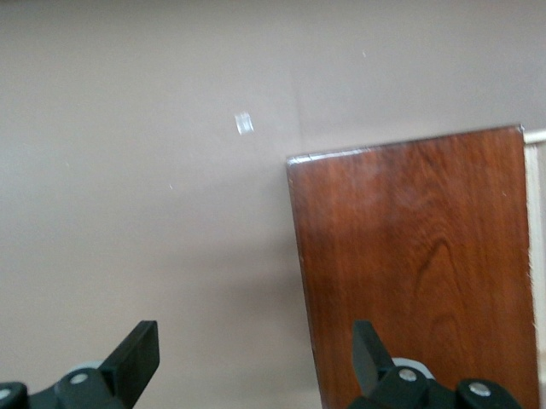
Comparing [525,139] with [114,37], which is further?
[114,37]

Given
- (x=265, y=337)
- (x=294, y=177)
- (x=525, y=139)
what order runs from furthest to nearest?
(x=265, y=337)
(x=525, y=139)
(x=294, y=177)

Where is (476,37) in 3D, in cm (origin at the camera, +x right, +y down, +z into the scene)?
(32.8, -27.9, 53.6)

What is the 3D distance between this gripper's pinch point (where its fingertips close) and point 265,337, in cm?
46.4

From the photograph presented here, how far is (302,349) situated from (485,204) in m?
0.397

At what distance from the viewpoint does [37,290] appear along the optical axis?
0.589 metres

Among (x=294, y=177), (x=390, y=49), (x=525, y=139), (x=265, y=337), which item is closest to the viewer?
(x=294, y=177)

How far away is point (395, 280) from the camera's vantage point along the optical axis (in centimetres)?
36.8

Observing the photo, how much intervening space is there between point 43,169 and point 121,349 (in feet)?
1.870

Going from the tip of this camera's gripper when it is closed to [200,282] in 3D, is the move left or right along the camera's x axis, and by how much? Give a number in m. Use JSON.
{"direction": "left", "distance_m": 0.123}

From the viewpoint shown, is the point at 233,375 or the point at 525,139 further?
the point at 233,375

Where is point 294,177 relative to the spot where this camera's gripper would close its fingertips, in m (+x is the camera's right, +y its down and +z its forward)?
(0.031, -0.095, 0.191)

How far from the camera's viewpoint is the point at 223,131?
55.6cm

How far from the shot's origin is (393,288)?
14.51 inches

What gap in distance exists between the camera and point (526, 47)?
537mm

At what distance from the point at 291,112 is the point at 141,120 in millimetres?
253

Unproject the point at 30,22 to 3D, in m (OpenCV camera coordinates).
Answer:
(-0.402, -0.305, 0.539)

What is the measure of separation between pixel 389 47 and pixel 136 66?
16.52 inches

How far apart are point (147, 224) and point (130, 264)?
3.10 inches

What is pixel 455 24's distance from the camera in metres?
0.534

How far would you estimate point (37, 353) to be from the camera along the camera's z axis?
23.69 inches

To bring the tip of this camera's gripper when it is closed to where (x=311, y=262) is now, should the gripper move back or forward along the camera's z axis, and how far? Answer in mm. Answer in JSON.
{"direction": "forward", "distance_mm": 201}

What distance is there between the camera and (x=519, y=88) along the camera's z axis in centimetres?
54.4

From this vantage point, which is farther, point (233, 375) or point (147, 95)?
point (233, 375)

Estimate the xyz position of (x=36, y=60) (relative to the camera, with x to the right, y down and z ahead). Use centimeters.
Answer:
(-39.8, -24.7, 54.5)

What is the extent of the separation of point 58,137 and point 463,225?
24.64 inches

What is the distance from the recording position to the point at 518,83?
543mm
